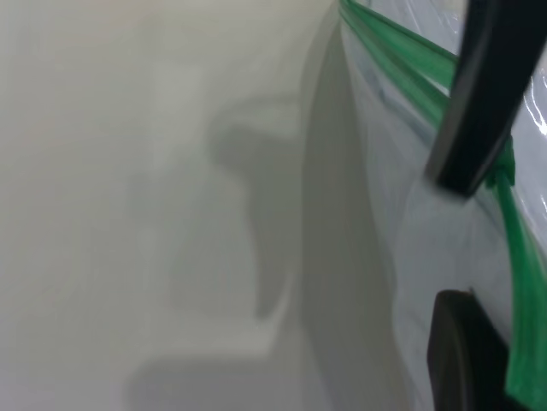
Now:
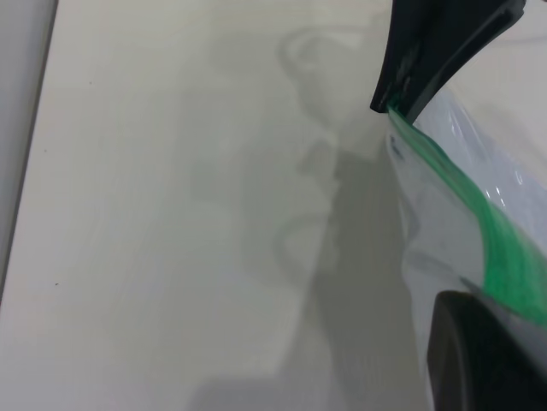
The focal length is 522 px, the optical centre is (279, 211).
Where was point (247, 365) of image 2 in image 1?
out of view
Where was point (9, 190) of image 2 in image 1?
out of view
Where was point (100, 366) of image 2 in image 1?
out of view
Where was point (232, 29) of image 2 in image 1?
out of view
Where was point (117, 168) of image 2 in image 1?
out of view
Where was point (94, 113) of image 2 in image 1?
out of view
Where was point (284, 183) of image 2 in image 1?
[189, 183]
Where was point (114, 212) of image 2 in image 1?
out of view
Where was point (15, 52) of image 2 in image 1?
out of view
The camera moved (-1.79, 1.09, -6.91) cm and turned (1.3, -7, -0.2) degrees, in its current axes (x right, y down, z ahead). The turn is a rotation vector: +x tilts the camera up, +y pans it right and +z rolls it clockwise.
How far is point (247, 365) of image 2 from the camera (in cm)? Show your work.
Same point in image 1: out of view, so can't triangulate
Depth by eye ≈ 33.0 cm
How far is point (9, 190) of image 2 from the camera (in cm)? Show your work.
Same point in image 1: out of view, so can't triangulate
Depth by eye ≈ 37.1 cm
